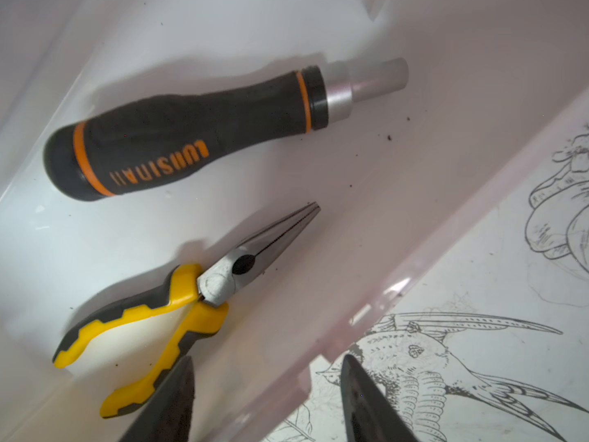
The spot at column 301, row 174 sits 13.8 centimetres from the camera.
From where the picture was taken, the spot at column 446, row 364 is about 16.0 centimetres away.
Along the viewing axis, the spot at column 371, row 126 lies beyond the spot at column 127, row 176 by 3.2 centimetres.
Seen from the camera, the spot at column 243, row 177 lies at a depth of 13.8 centimetres.
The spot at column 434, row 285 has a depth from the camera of 15.2 centimetres.
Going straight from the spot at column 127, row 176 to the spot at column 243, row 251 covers 5.9 centimetres.
